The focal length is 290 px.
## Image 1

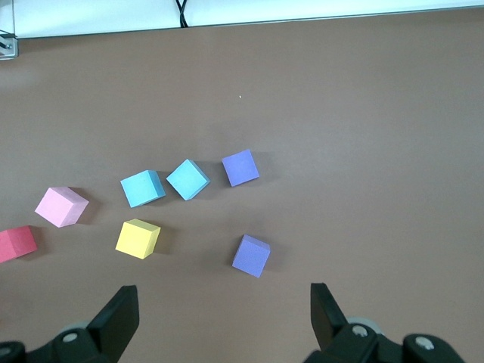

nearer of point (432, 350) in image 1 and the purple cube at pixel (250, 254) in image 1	point (432, 350) in image 1
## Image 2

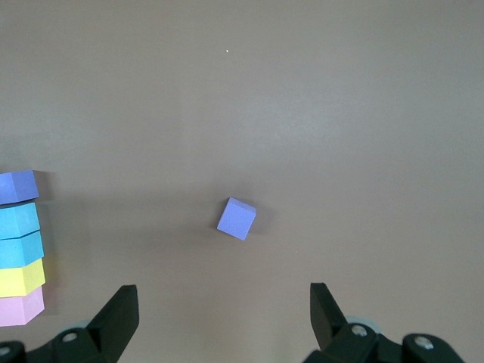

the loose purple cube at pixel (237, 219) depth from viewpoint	581 mm
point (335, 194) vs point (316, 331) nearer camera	point (316, 331)
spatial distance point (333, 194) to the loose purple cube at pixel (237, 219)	219 mm
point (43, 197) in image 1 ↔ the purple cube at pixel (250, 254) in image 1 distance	496 mm
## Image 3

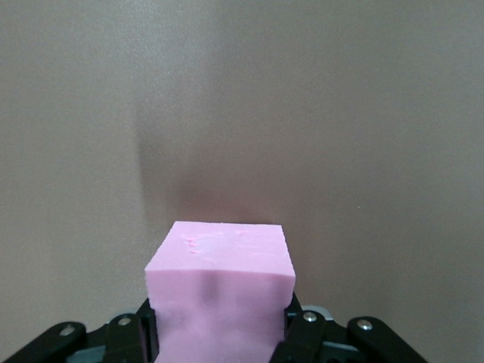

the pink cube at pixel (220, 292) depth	123 mm
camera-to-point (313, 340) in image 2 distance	673 mm
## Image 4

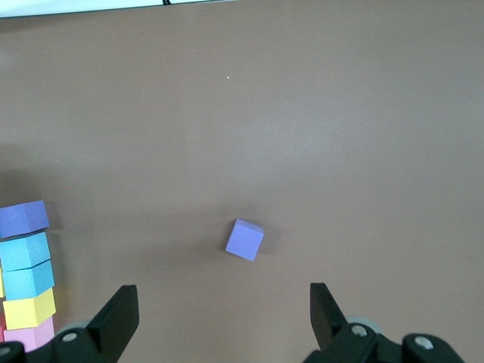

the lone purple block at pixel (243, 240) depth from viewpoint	585 mm
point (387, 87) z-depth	619 mm
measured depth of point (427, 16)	609 mm
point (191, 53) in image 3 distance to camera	158 mm
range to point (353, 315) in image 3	194 mm
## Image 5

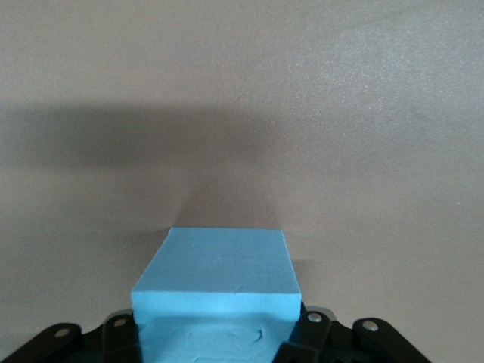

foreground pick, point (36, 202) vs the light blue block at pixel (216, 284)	the light blue block at pixel (216, 284)
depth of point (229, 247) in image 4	587 mm
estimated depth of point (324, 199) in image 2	633 mm
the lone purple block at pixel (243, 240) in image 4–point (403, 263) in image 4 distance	362 mm
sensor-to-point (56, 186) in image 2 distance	632 mm
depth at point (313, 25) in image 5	132 mm
